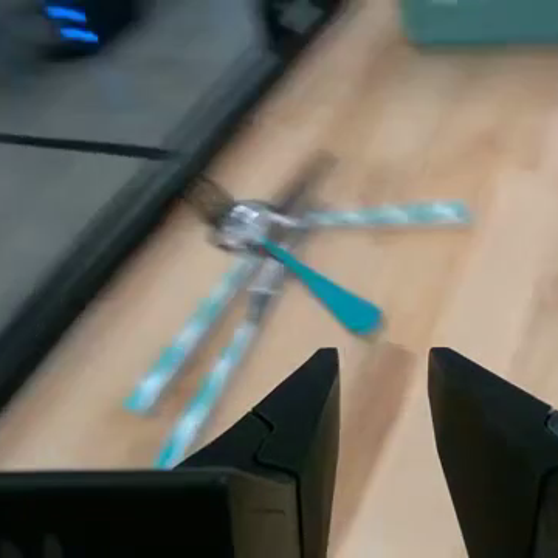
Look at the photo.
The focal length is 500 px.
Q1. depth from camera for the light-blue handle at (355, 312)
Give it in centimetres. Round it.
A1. 28

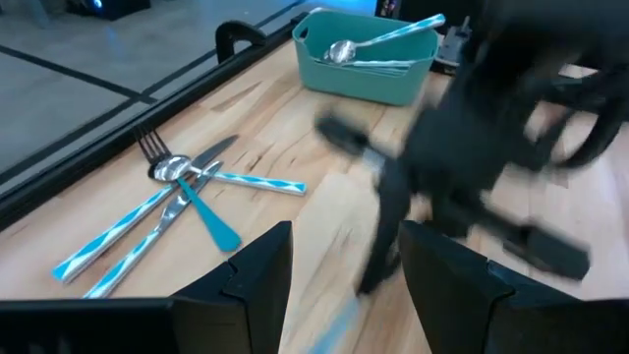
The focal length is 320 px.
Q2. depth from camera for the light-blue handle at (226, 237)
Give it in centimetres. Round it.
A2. 29

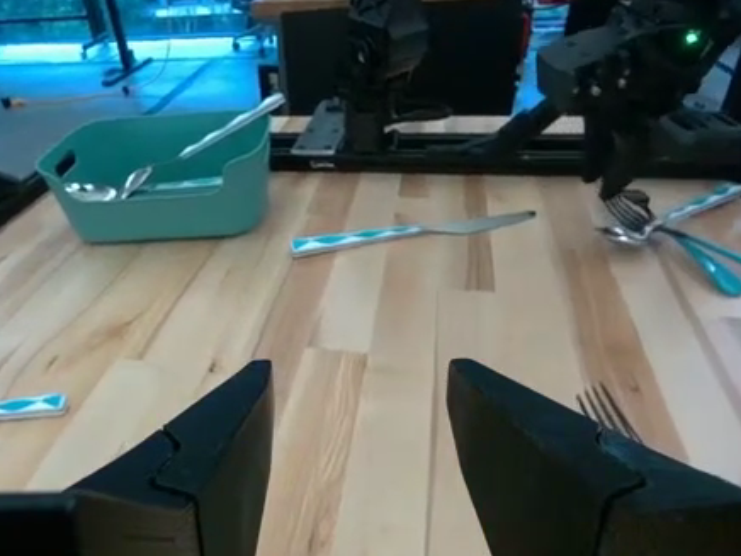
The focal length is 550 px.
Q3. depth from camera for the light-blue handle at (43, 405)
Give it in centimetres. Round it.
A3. 34

